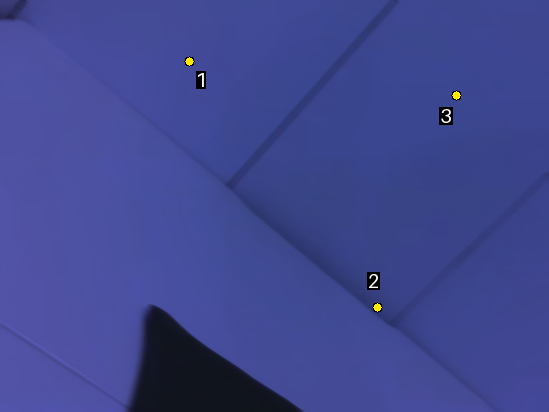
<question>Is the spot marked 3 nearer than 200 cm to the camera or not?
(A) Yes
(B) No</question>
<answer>A</answer>
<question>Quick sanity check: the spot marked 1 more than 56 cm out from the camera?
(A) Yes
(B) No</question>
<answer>A</answer>
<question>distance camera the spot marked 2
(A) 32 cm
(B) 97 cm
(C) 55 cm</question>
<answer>B</answer>
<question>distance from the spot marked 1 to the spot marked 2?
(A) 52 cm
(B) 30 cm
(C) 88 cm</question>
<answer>A</answer>
